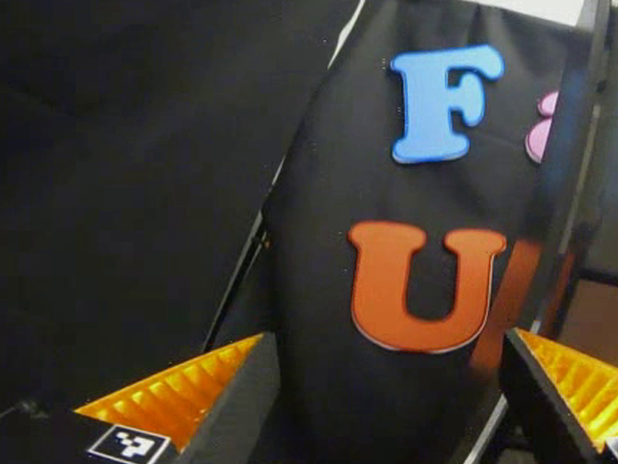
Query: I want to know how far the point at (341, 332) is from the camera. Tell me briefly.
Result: Maybe 86.5 centimeters.
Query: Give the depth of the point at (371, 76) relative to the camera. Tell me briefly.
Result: About 97.3 centimeters from the camera.
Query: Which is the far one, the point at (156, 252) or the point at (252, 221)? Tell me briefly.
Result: Farther: the point at (252, 221)
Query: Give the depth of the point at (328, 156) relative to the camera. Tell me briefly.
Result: Its depth is about 94.6 centimeters.
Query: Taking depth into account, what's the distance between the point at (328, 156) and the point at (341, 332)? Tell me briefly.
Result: Around 40.9 centimeters.
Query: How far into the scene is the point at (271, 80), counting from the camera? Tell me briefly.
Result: The depth is 86.0 centimeters.
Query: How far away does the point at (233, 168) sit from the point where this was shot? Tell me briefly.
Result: That's 84.6 centimeters.
